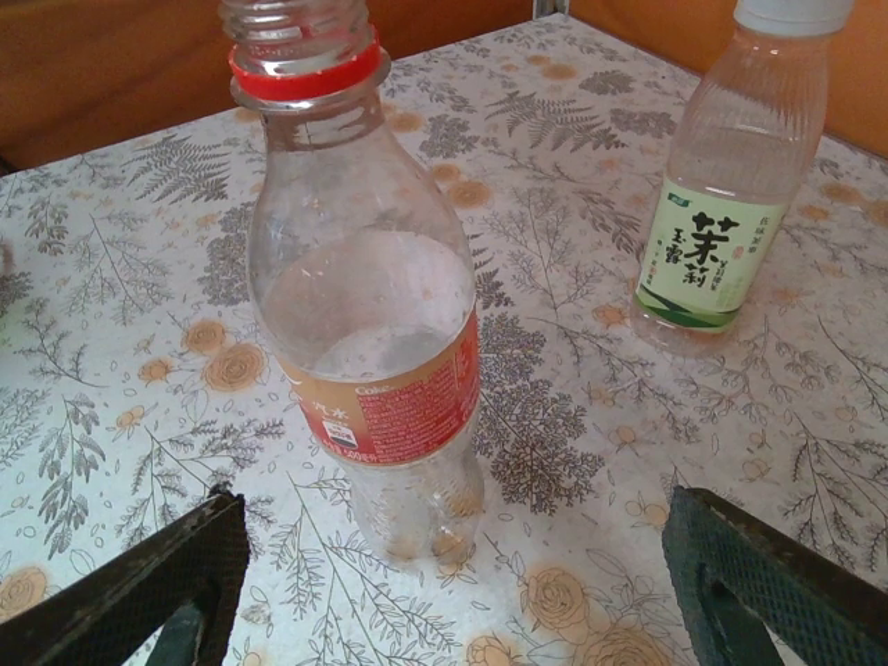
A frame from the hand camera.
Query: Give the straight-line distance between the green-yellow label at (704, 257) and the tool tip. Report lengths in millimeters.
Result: approx 234 mm
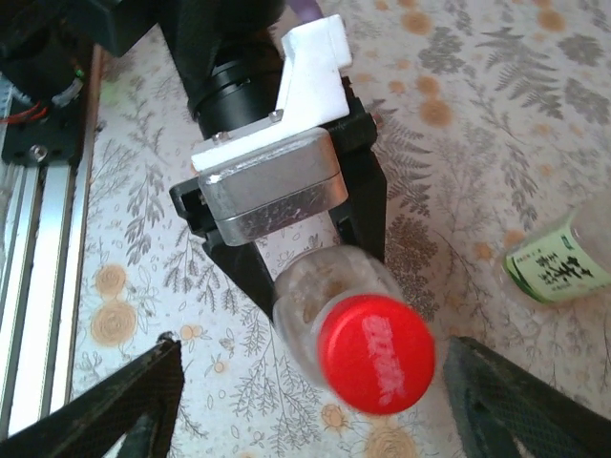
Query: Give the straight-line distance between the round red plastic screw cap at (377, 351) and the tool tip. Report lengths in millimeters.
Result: approx 16 mm
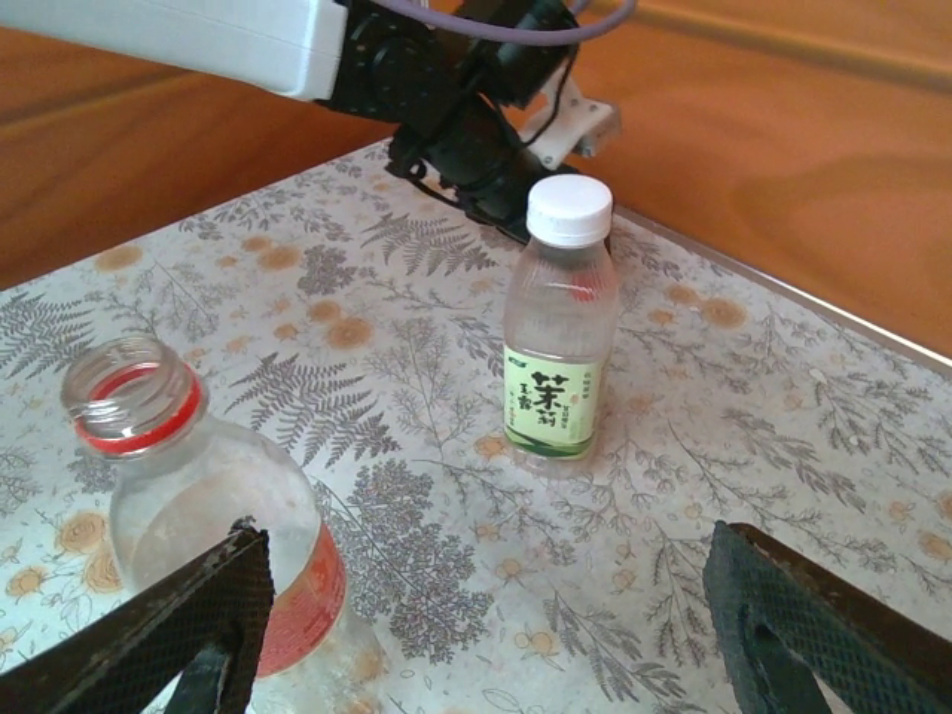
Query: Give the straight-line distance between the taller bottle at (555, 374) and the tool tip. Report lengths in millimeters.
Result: approx 228 mm
